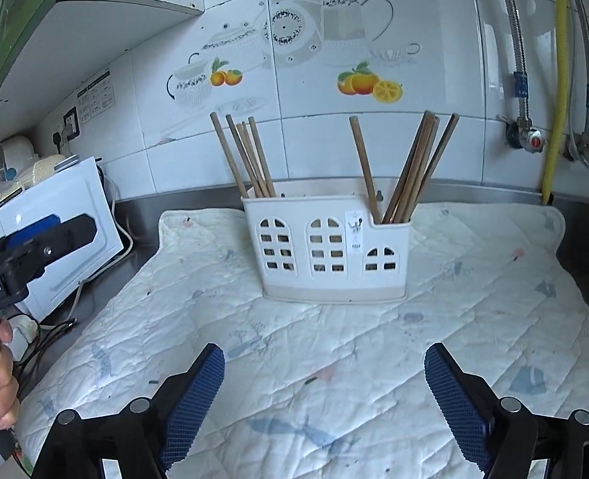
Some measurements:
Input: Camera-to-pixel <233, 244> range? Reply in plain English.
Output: It's about 54.6 centimetres away.
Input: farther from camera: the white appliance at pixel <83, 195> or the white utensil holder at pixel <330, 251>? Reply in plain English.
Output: The white appliance.
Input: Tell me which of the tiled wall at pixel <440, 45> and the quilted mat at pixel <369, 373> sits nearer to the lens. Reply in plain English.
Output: I'd say the quilted mat.
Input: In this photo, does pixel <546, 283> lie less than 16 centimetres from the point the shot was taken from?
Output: no
